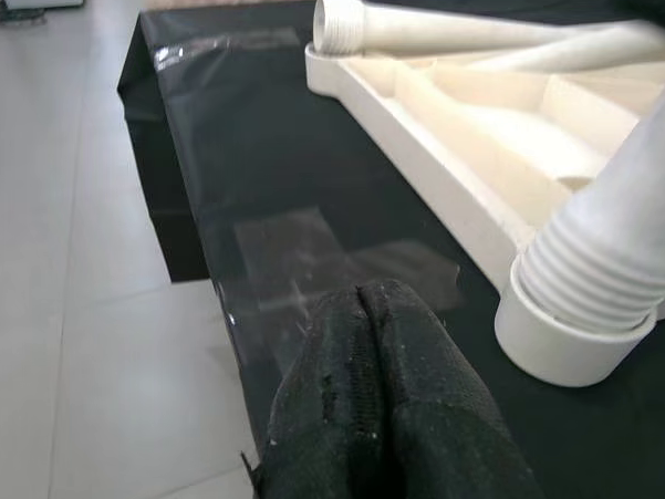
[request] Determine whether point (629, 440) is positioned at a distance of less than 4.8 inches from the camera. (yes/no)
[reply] No.
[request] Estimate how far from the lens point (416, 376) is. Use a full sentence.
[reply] The range from the camera to point (416, 376) is 2.5 inches.
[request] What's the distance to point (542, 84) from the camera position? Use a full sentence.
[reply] The estimated depth of point (542, 84) from the camera is 17.5 inches.
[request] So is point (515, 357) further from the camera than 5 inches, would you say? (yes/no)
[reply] Yes.
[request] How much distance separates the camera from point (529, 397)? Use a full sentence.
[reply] The z-distance from the camera to point (529, 397) is 8.8 inches.
